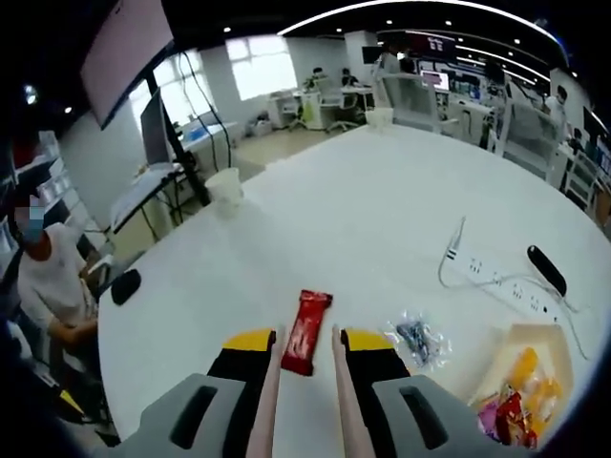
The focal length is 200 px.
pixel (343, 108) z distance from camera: 108 in.
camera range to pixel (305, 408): 6 in.
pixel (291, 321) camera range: 9 in.
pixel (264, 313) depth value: 9 in.
